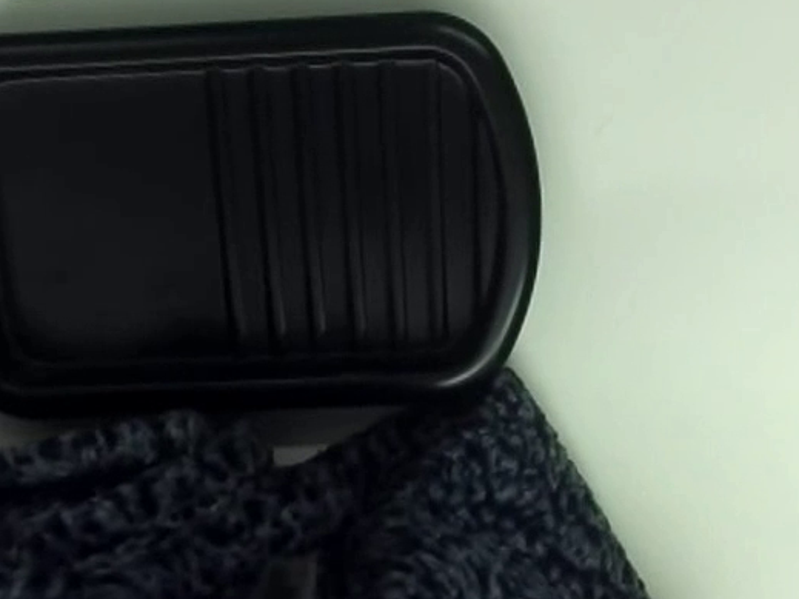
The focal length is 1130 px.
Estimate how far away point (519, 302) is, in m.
0.458
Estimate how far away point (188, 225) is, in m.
0.480
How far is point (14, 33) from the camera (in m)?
0.462
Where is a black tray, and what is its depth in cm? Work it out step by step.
Position in the image: (223, 207)
Edges: (209, 26), (229, 407)
Size in the image = √((229 - 209)² + (407 - 26)²) = 382 px
Real size ≈ 15.2 cm
Depth = focal length × real size / size in the image = 1130 × 15.2 / 382 = 45.0 cm
